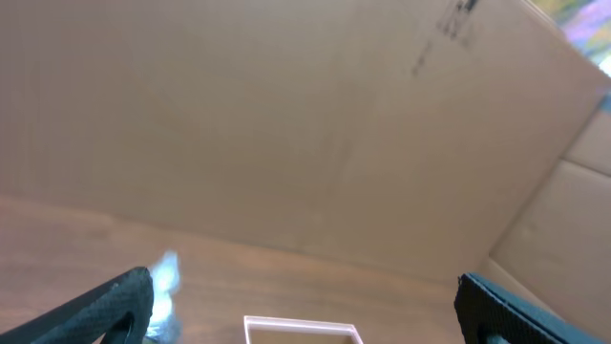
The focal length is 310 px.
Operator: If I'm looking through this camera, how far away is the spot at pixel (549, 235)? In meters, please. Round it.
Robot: 0.92
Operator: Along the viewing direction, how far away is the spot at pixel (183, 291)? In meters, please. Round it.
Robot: 0.54
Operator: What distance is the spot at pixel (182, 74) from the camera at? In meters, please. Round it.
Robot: 0.56
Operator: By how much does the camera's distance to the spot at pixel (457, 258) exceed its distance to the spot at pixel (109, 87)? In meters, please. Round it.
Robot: 0.48
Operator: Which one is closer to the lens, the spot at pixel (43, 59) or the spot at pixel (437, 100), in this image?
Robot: spot at pixel (43, 59)
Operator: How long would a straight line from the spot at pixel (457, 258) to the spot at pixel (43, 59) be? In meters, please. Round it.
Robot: 1.15
